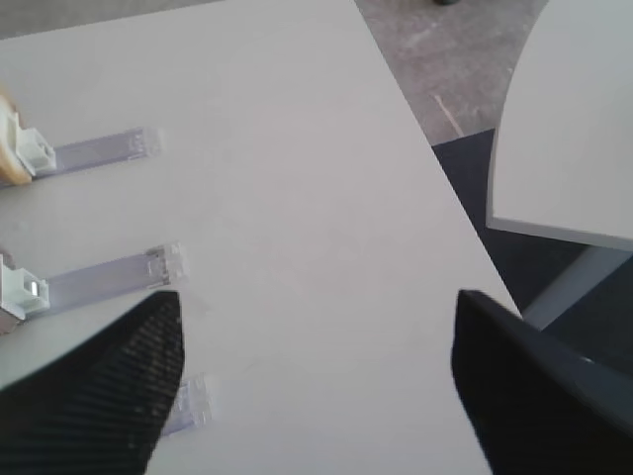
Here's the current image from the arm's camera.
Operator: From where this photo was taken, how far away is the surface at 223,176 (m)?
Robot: Roughly 0.493 metres.
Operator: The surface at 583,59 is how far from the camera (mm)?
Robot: It's about 672 millimetres away.
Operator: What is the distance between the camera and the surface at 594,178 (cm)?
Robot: Depth: 57.0 centimetres.
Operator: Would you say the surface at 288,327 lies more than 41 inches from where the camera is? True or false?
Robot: false
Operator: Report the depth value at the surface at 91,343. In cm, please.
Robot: About 9.1 centimetres.
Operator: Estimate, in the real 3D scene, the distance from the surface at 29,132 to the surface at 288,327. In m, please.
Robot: I'd say 0.307 metres.
